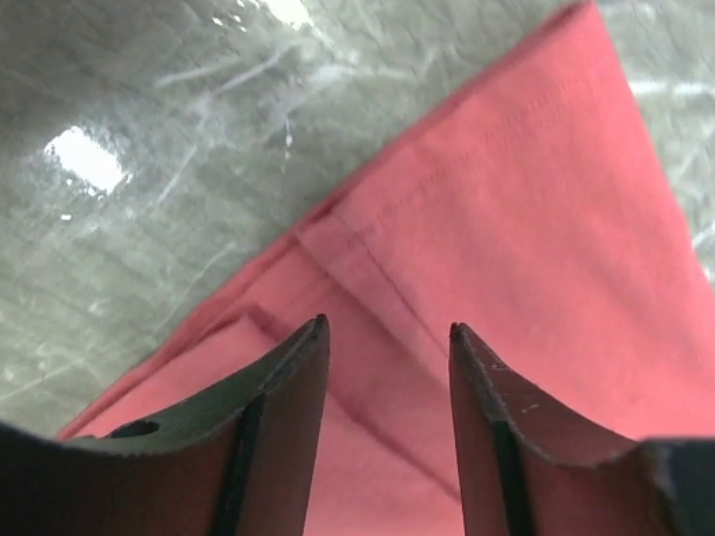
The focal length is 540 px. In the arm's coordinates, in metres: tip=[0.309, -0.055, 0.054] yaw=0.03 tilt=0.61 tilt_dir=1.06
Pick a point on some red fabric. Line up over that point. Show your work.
Red fabric: pixel (519, 217)
Where the gripper would land: (351, 278)
Gap right in the picture ≈ 0.064 m
Gap up in the picture ≈ 0.016 m
Picture right, in the arm's axes = (cos(yaw), sin(yaw)) = (cos(0.03), sin(0.03)) = (1.000, 0.030)
Picture up, in the arm's axes = (-sin(yaw), cos(yaw)) = (-0.030, 1.000)
Move = gap right × picture right + gap up × picture up = 0.064 × (1.000, 0.030) + 0.016 × (-0.030, 1.000) = (0.064, 0.018) m
Goal = tip + move = (0.309, -0.055) + (0.064, 0.018) = (0.373, -0.037) m
Distance to move = √(0.064² + 0.018²) = 0.066 m
Lined up to begin with (within 0.02 m)? 0.066 ≥ 0.02, so no
